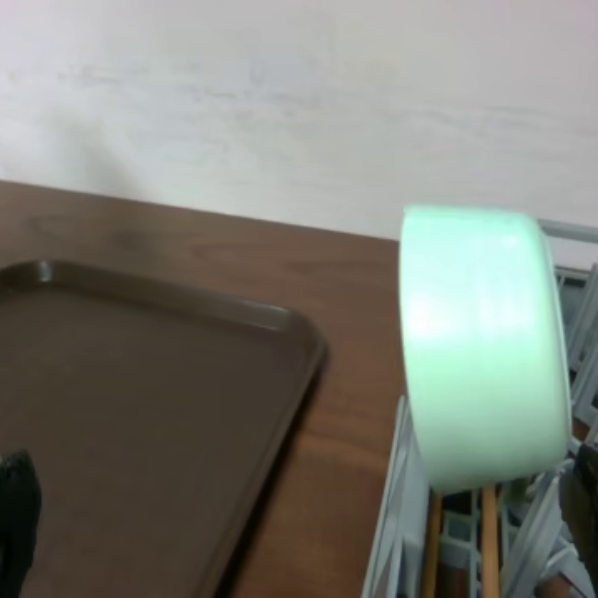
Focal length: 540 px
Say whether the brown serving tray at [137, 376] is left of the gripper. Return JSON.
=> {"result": true}
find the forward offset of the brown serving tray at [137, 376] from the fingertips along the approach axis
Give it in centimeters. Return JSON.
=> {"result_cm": 24.8}
